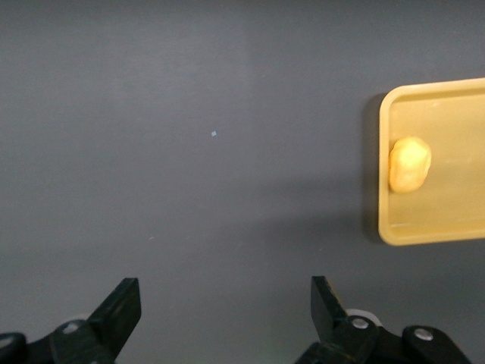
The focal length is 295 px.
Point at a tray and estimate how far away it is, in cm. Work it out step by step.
Location: (394, 231)
Opposite edges: (431, 83), (431, 242)
Span in the image = 242 - 83 = 159 px
True span: about 26.8 cm
Distance from the camera = focal length * true span / span in the image = 295 * 26.8 / 159 = 49.7 cm
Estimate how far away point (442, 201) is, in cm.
51.4
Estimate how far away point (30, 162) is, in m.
0.500
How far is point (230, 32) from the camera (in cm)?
45.7
